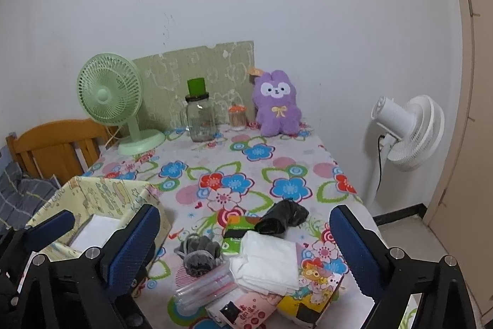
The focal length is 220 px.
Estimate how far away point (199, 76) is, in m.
0.716
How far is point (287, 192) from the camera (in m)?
0.404
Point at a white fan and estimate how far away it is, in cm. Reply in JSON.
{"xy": [408, 134], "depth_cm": 59.1}
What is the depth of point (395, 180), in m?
0.936
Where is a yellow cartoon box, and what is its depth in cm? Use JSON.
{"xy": [316, 289], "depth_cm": 19.9}
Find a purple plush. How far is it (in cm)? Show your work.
Location: (276, 103)
Edges: (255, 107), (296, 101)
Apparent span = √((296 − 255)² + (107 − 101)²) = 41 px
Physical span ≈ 12.9 cm
Distance from the camera = focal length × physical span ÷ apparent span = 220 × 12.9 ÷ 41 = 69.2 cm
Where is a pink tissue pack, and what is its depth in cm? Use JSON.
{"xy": [246, 310], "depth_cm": 19.0}
